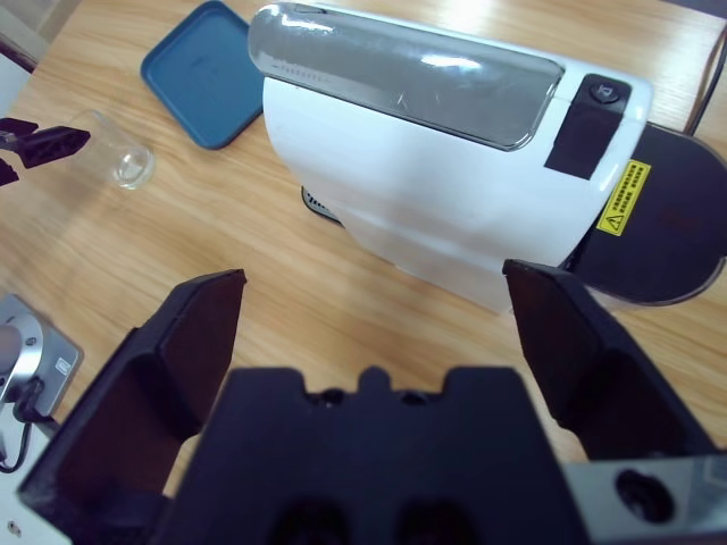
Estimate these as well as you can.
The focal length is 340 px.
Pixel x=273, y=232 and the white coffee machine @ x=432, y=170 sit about 292 millimeters from each other.
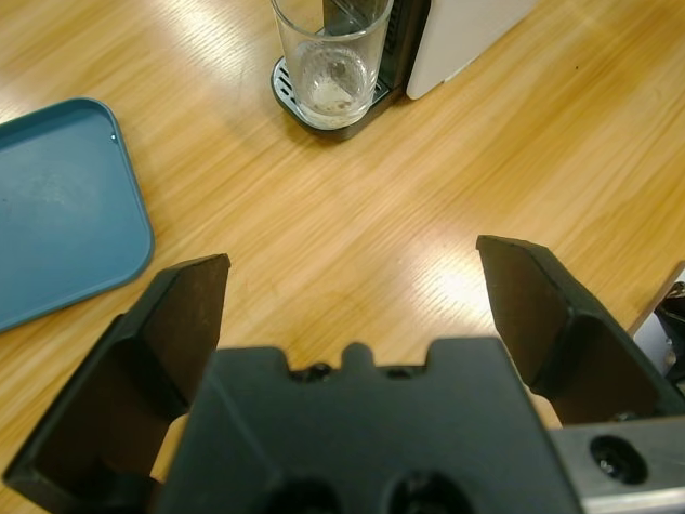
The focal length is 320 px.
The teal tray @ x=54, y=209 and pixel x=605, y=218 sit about 468 millimeters from each other.
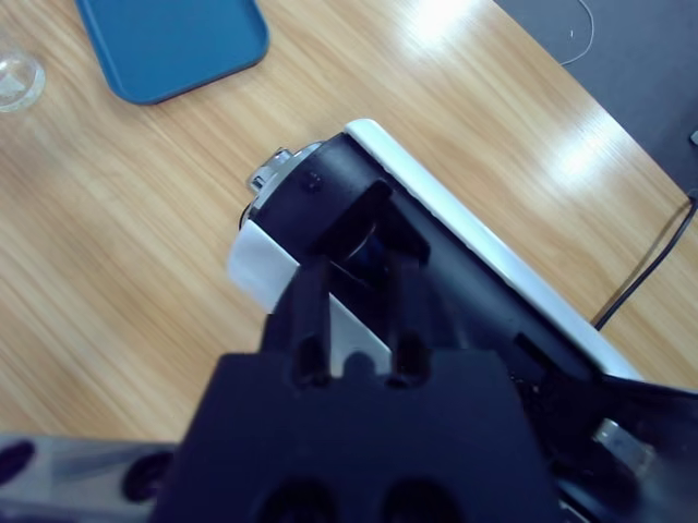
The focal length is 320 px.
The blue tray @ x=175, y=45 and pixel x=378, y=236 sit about 371 millimeters from each other.
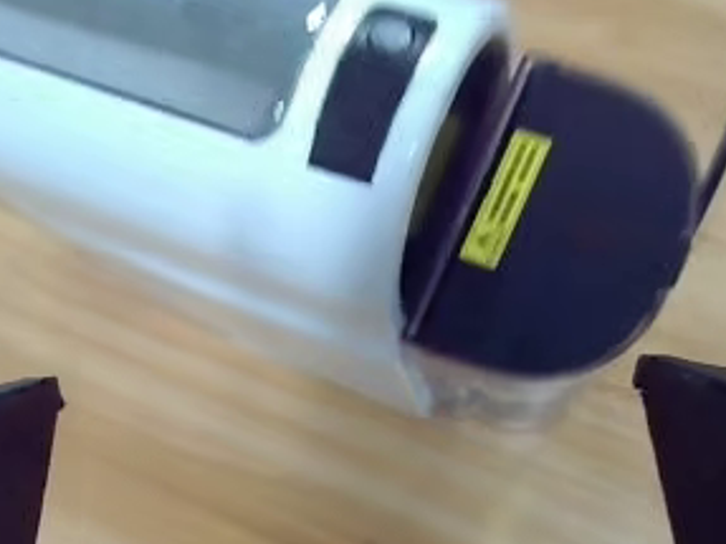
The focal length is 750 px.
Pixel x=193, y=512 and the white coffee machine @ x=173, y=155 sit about 242 millimeters from each other.
